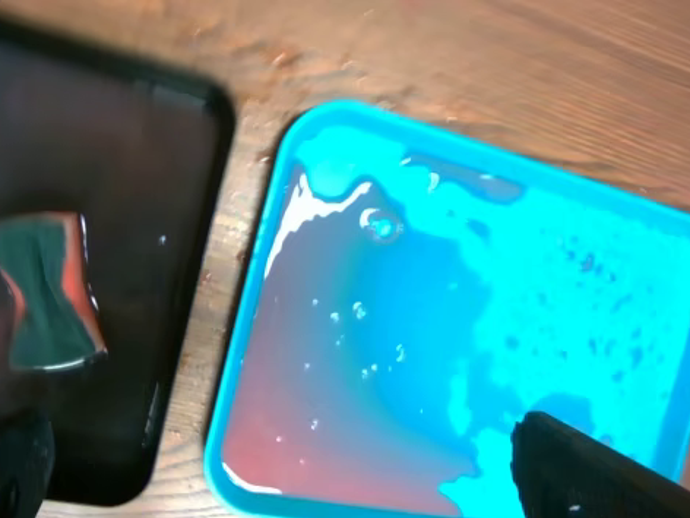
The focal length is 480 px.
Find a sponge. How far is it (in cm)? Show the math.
Pixel: (34, 242)
Edge pixels: (29, 215), (56, 369)
Size in the image = √((56 − 29)² + (369 − 215)²) = 156 px
Physical size ≈ 9.3 cm
Distance from the camera = focal length × physical size / size in the image = 480 × 9.3 / 156 = 28.6 cm
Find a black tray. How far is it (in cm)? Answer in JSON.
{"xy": [37, 123], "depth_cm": 29.7}
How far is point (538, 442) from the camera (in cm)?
8.7
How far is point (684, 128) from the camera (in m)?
0.406
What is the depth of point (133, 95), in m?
0.308
